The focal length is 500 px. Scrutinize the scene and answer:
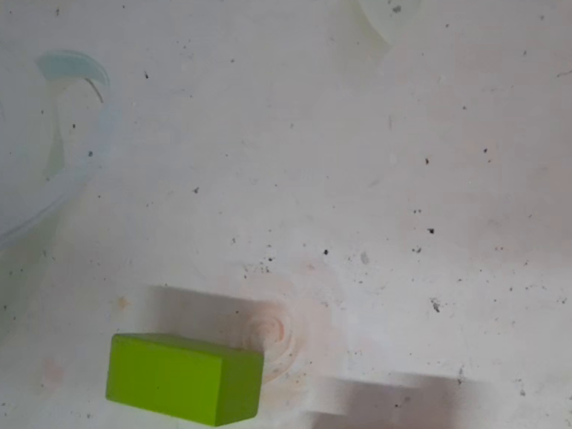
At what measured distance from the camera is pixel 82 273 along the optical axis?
31.6cm

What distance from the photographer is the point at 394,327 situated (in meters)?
0.21

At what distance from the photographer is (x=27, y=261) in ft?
1.11

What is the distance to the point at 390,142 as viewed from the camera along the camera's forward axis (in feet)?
0.76

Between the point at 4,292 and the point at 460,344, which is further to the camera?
the point at 4,292

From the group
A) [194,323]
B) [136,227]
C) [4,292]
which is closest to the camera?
[194,323]

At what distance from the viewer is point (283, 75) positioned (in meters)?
0.27

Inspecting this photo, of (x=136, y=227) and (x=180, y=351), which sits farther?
(x=136, y=227)

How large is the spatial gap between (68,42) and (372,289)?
0.733 ft

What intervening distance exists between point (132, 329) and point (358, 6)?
18.9cm

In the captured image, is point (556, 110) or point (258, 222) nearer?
point (556, 110)

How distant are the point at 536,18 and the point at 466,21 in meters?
0.03

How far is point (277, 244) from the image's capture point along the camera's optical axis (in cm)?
25.4

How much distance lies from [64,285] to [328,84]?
180 mm

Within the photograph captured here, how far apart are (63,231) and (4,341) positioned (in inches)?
2.79

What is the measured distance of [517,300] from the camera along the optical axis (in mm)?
187

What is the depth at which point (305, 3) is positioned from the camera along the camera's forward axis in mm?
270

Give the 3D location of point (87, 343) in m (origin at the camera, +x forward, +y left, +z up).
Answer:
(0.306, 0.102, -0.068)

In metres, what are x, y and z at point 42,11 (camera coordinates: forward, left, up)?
(0.363, 0.124, 0.099)

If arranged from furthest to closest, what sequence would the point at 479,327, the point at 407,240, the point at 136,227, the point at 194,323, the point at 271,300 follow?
the point at 136,227, the point at 194,323, the point at 271,300, the point at 407,240, the point at 479,327

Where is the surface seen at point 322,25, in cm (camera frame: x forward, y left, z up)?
(26.3, -2.1, 8.1)

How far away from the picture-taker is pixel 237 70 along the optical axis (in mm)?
285

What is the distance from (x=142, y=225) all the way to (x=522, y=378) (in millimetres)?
209
